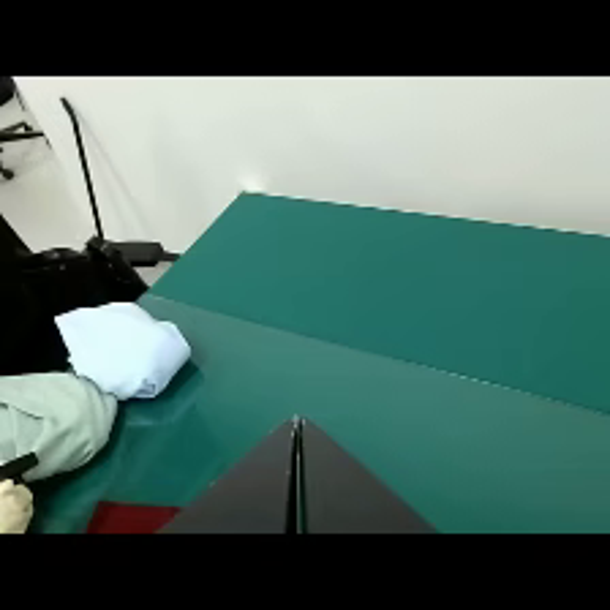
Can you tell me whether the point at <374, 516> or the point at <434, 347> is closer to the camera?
The point at <374, 516> is closer to the camera.
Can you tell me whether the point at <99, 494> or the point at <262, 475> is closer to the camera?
The point at <262, 475> is closer to the camera.
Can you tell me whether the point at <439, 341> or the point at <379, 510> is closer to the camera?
The point at <379, 510> is closer to the camera.
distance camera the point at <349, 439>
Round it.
Approximately 74cm.
